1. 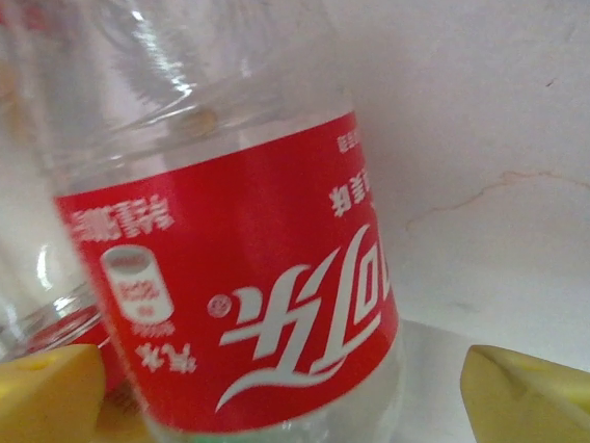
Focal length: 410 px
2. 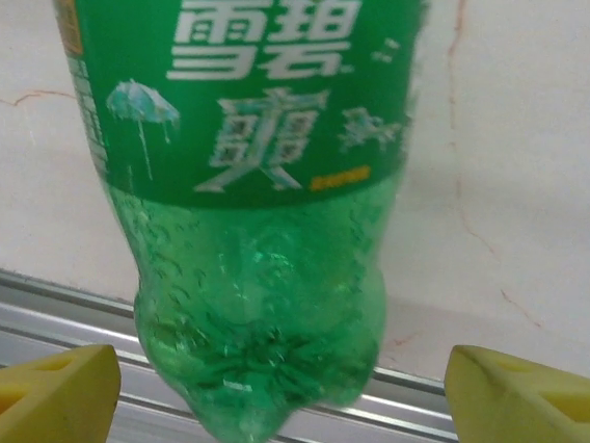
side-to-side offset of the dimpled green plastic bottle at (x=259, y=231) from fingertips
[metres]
left 0.004 m
